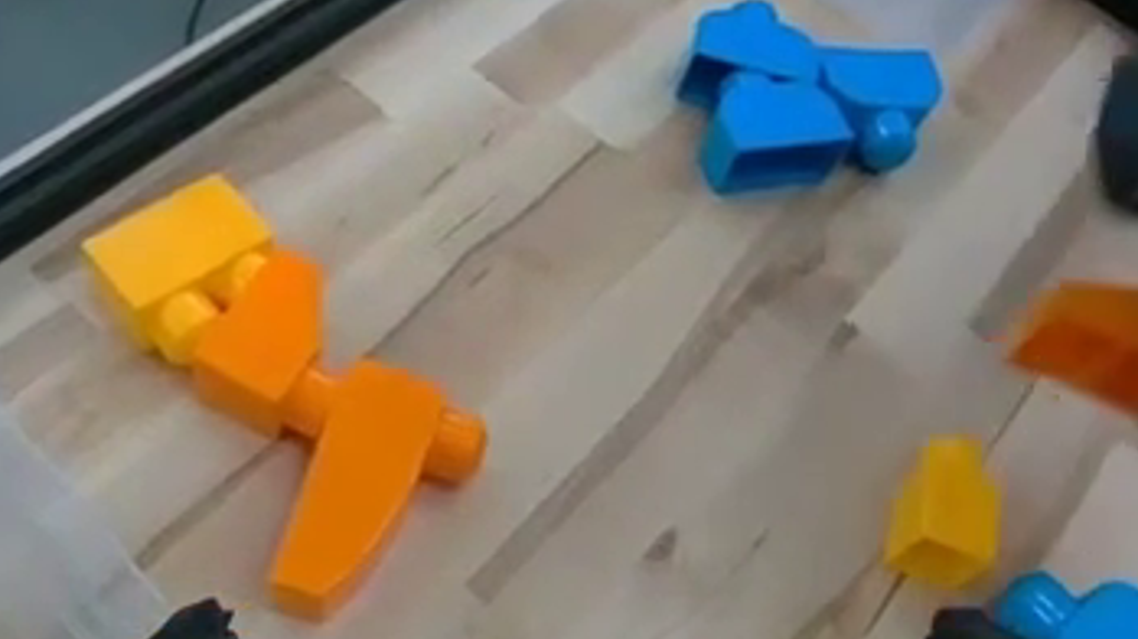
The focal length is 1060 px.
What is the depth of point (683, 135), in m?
0.525
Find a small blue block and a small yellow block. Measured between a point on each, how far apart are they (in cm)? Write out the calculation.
Small blue block: pixel (1107, 627), depth ≈ 40.4 cm
Small yellow block: pixel (947, 510), depth ≈ 41.6 cm
Offset across the image ≈ 7.3 cm
Depth offset = 41.6 - 40.4 = 1.2 cm
Distance = √(offset across the image² + depth offset²) = √(7.3² + 1.2²) = 7.4 cm
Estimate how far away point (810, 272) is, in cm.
50.0
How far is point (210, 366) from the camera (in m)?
0.392
